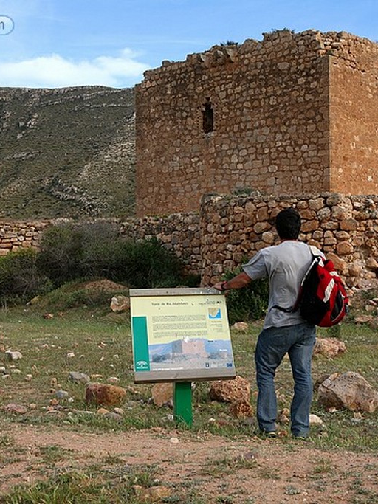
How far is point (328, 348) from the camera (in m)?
8.34
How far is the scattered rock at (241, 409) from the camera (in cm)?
573.4
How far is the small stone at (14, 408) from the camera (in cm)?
569.1
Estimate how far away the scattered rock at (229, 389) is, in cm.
611.7
